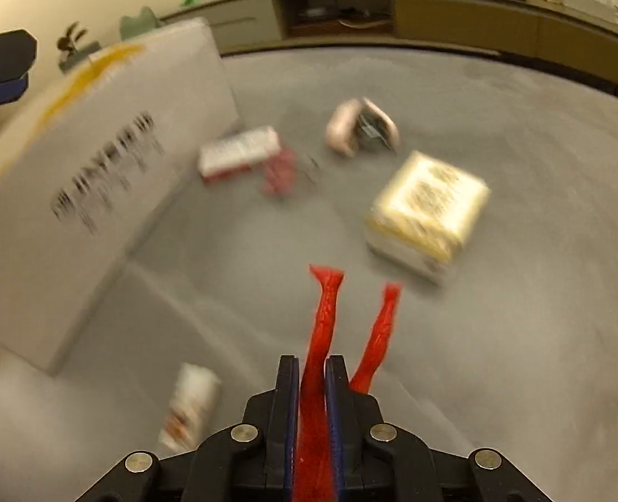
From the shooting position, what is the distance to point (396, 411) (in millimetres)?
152

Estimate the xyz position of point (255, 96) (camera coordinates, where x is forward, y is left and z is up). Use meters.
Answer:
(0.382, 0.064, 0.188)

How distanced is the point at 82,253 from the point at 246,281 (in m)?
0.125

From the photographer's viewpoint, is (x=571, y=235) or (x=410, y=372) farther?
(x=571, y=235)

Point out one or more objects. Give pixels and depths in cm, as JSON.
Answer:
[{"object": "twisted red plastic strip", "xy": [325, 321], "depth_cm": 13.6}, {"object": "white cardboard box", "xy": [90, 221], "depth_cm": 20.8}]

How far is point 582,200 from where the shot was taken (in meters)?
0.208

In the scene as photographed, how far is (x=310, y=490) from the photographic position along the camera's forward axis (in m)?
0.113

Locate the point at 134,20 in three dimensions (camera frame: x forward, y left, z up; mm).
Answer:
(1517, 1029, 1413)

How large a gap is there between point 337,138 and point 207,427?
224mm

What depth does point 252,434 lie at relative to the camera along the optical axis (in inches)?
2.76

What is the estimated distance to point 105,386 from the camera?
0.613 feet

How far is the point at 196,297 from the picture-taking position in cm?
21.7

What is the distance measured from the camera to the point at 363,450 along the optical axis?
67mm

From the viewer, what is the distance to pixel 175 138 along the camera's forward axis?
0.263 metres

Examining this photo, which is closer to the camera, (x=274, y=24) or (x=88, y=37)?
(x=274, y=24)

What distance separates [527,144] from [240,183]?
259mm

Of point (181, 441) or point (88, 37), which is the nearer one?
point (181, 441)

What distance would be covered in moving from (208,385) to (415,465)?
0.144m
